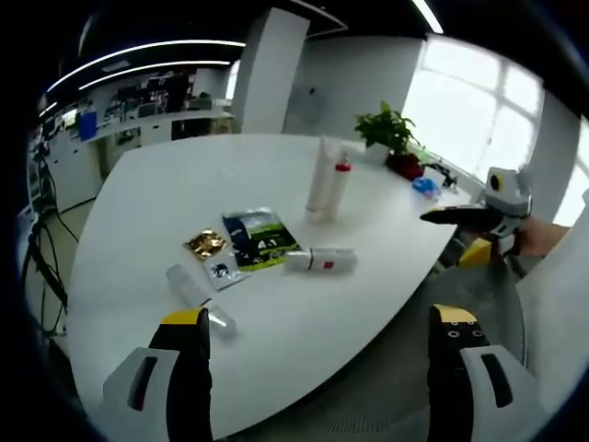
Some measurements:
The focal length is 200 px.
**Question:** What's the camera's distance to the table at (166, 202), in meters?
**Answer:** 0.362 meters

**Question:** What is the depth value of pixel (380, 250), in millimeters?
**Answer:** 404 millimeters

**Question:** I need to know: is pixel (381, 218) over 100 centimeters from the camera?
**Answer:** no

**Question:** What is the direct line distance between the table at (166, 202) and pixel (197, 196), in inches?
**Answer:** 3.3 inches

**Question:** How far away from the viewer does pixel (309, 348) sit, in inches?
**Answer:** 8.1 inches

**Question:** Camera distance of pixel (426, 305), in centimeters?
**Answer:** 28.4 centimeters

